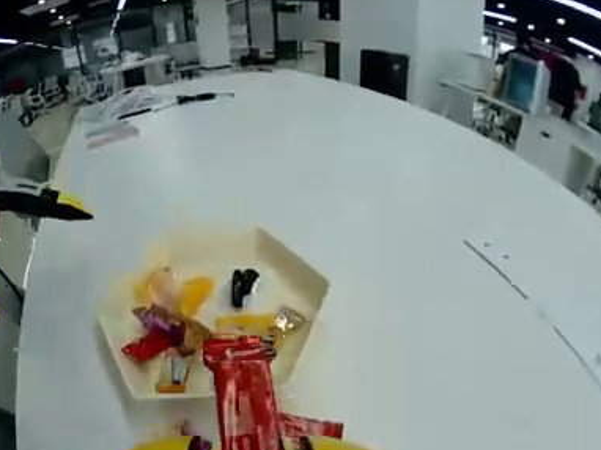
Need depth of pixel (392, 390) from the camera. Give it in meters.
approx. 0.246 m
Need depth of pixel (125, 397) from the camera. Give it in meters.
approx. 0.221 m
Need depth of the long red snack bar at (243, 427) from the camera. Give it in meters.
approx. 0.120 m
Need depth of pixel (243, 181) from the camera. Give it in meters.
approx. 0.543 m
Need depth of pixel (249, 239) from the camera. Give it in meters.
approx. 0.370 m
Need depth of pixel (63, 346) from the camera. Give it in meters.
approx. 0.255 m
